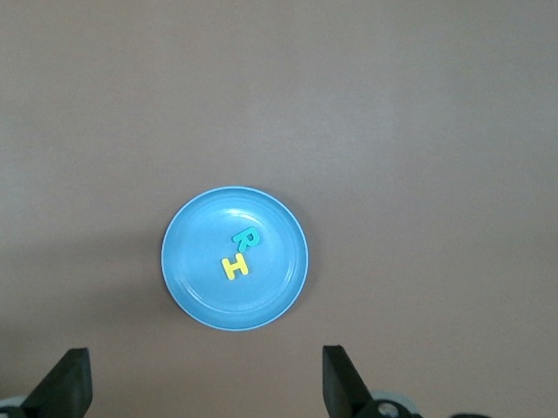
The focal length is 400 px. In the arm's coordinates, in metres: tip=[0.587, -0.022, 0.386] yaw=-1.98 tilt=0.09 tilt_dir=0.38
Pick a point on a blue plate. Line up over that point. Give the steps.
Blue plate: pixel (235, 252)
Where the gripper would land: (240, 236)
Gap right in the image ≈ -0.008 m
Gap up in the image ≈ -0.022 m
Image right, in the arm's axes = (cos(yaw), sin(yaw)) = (cos(-1.98), sin(-1.98)) = (-0.398, -0.917)
Image up, in the arm's axes = (-sin(yaw), cos(yaw)) = (0.917, -0.398)
Move = gap right · image right + gap up · image up = -0.008 · (-0.398, -0.917) + (-0.022) · (0.917, -0.398) = (-0.017, 0.016) m
Goal = tip + move = (0.587, -0.022) + (-0.017, 0.016) = (0.570, -0.006) m
Distance to move = √((-0.017)² + 0.016²) = 0.023 m
Lined up before the move (within 0.02 m)? 0.023 ≥ 0.02, so no
